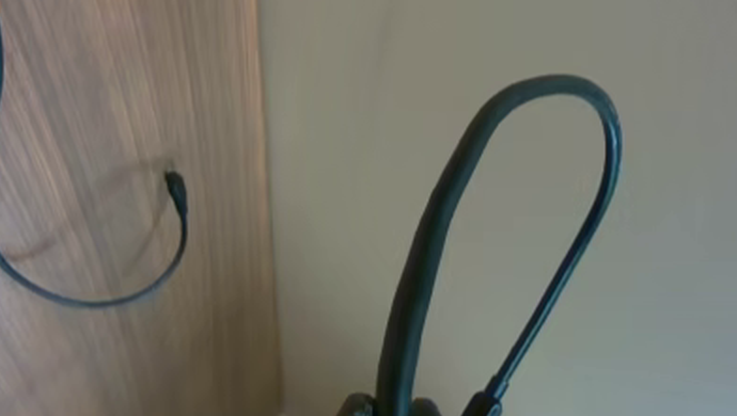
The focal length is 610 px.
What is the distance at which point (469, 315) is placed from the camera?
2.215 feet

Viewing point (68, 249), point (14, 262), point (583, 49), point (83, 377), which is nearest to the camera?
point (583, 49)

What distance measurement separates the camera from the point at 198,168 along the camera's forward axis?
63.3 centimetres

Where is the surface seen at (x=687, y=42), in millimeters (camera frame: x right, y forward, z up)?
(209, 390, 109)

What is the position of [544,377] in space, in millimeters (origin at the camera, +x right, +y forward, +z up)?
(194, 663, -187)

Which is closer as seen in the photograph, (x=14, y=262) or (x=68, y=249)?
(x=14, y=262)

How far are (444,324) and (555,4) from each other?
1.324 feet

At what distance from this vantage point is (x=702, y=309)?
0.492 meters

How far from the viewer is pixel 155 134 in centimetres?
56.0

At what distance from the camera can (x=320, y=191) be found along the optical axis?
2.341ft

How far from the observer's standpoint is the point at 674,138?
43.0 centimetres

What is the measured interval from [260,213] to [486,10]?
41.7 cm

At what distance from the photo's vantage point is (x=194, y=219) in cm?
66.7

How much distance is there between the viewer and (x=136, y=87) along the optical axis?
51.8cm

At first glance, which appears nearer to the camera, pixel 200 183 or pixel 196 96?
pixel 196 96

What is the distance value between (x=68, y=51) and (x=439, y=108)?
0.975 ft

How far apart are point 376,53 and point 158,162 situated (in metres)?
0.228

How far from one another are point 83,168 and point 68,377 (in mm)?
230

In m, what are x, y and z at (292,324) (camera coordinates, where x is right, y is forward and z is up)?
(-0.117, 0.947, -0.180)

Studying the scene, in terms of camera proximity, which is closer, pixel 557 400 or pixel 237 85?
pixel 237 85

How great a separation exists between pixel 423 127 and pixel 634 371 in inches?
12.27

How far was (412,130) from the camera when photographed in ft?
1.896

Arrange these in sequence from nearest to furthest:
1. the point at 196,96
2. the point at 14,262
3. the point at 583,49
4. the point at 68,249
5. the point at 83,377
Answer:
the point at 583,49 < the point at 14,262 < the point at 68,249 < the point at 196,96 < the point at 83,377
